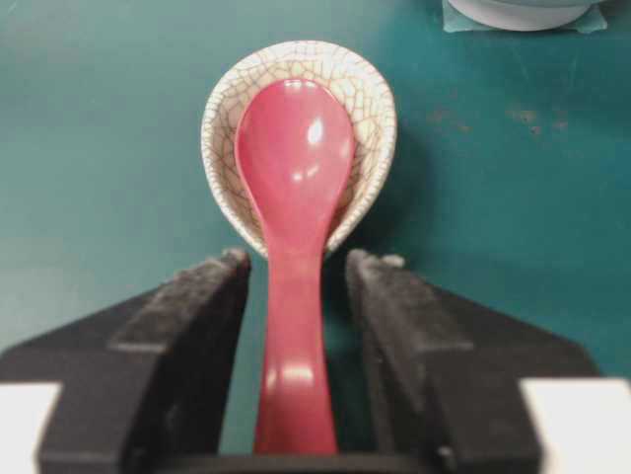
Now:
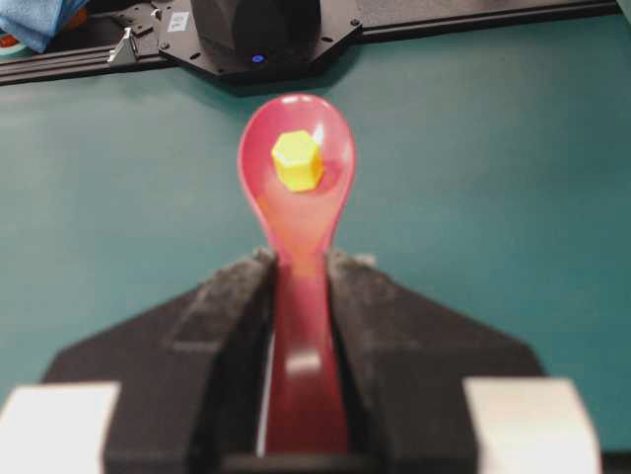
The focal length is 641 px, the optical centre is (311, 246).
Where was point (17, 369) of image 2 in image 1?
out of view
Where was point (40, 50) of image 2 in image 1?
out of view
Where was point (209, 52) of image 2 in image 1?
out of view
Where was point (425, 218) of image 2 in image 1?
out of view
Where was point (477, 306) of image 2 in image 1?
out of view
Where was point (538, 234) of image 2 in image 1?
out of view
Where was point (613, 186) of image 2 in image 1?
out of view
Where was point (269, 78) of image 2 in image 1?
out of view
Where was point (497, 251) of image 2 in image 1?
out of view
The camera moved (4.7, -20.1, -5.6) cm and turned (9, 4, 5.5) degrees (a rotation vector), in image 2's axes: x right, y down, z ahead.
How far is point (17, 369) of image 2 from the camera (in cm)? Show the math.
Match in image 1: out of view, so can't triangulate
Depth by eye ≈ 41.2 cm
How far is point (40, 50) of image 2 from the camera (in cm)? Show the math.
Match in image 1: out of view, so can't triangulate
Depth by eye ≈ 69.6 cm
